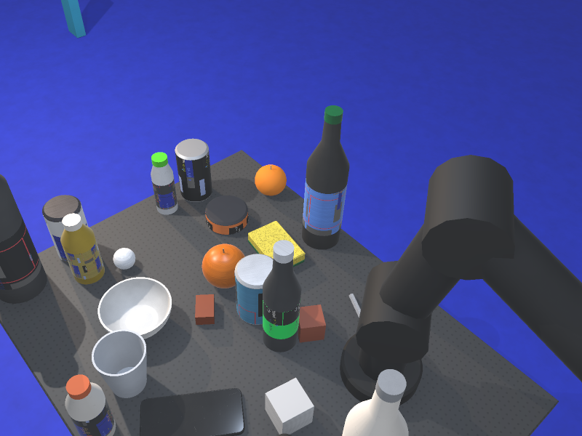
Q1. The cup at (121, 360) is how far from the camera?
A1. Somewhere near 36.4 inches.

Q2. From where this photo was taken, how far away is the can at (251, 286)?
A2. It's about 36.7 inches away.

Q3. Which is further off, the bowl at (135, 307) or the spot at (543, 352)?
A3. My answer is the spot at (543, 352).

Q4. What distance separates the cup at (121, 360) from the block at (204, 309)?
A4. Straight line: 6.2 inches.

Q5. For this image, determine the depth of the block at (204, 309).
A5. Somewhere near 39.4 inches.

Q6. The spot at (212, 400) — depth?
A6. It's roughly 35.5 inches from the lens.

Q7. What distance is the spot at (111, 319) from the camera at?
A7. 38.9 inches, roughly.

